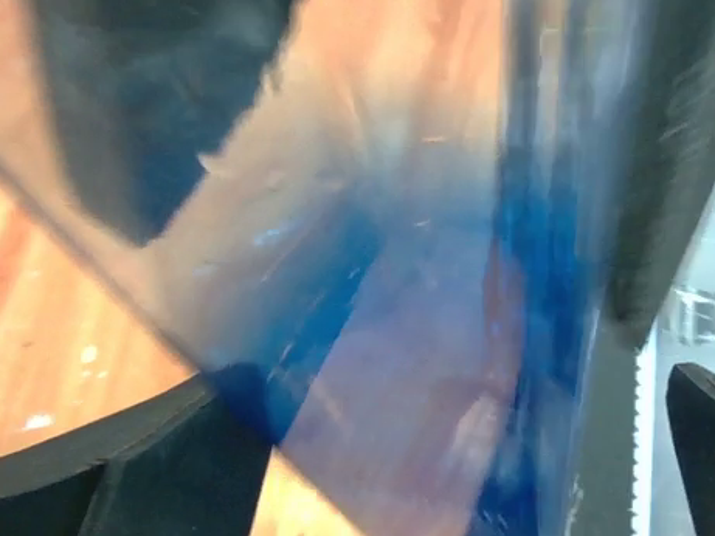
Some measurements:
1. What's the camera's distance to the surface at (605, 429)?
I'd estimate 16.6 inches.
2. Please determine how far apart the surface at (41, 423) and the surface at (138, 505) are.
They're about 12.6 inches apart.
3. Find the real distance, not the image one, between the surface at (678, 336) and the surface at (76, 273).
Looks like 15.4 inches.
